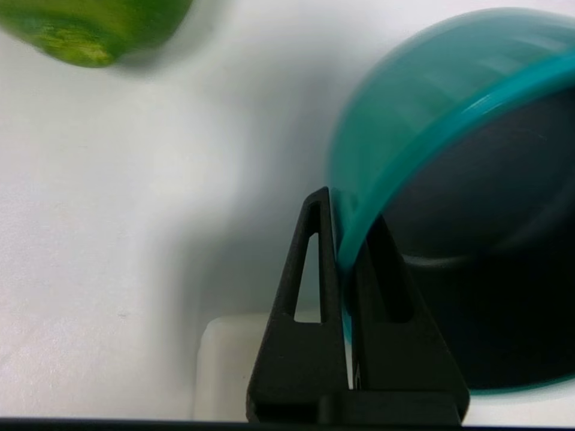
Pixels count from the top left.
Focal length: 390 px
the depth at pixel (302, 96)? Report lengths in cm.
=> Around 16 cm.
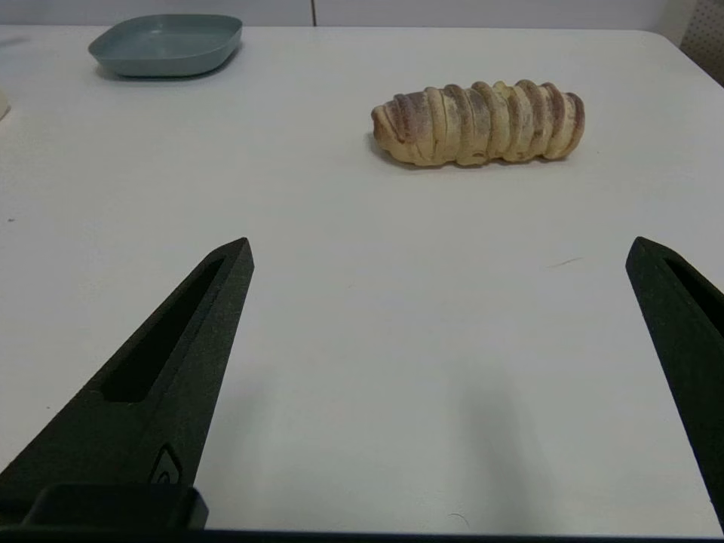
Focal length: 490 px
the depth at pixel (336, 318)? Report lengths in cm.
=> Around 25 cm.
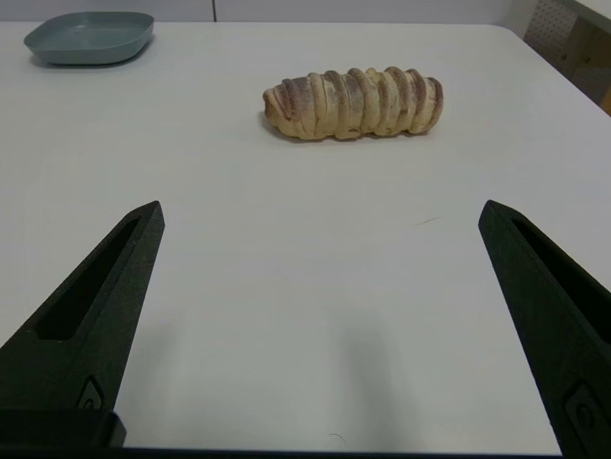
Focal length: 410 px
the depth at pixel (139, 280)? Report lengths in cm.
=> Around 10 cm.
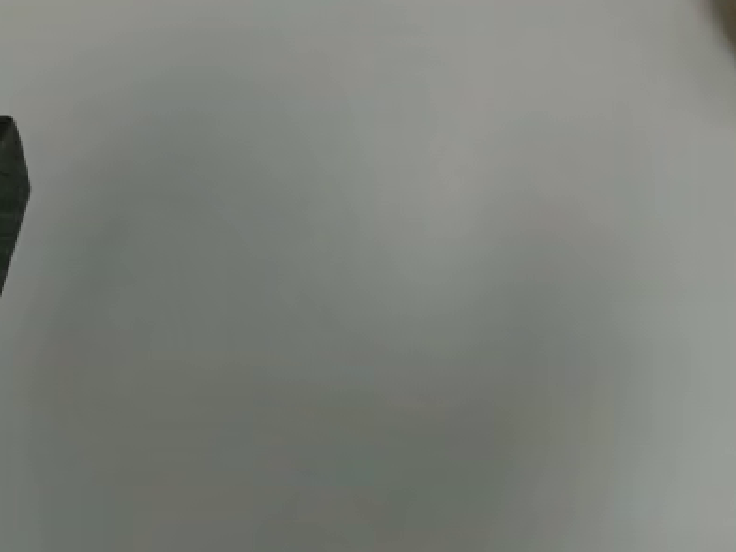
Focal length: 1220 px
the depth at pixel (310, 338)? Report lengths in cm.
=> Around 26 cm.
